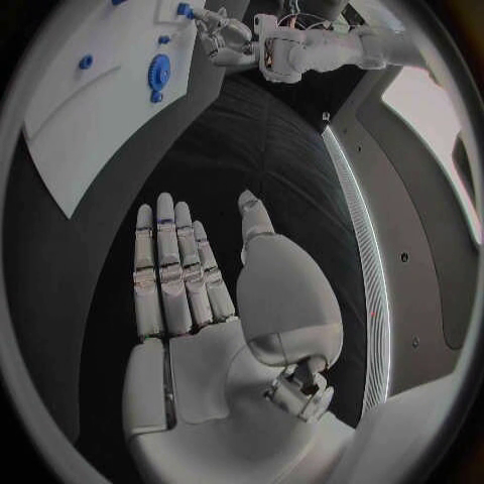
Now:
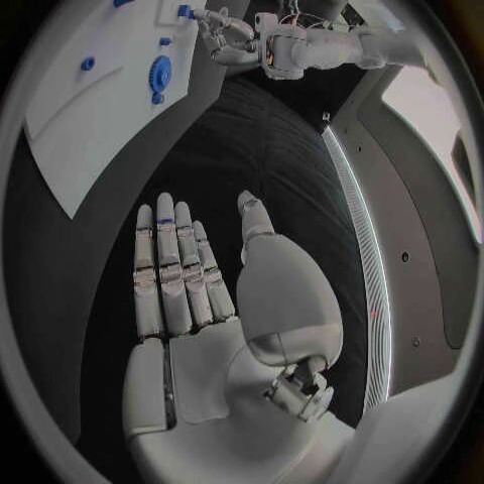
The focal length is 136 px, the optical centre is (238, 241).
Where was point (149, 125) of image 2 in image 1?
[149, 124]
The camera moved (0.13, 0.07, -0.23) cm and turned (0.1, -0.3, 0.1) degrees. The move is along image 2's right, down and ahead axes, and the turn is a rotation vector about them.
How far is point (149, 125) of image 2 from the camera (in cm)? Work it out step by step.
In image 1: (149, 124)
Lens distortion: too large to triangulate
Estimated depth ≈ 20.5 cm
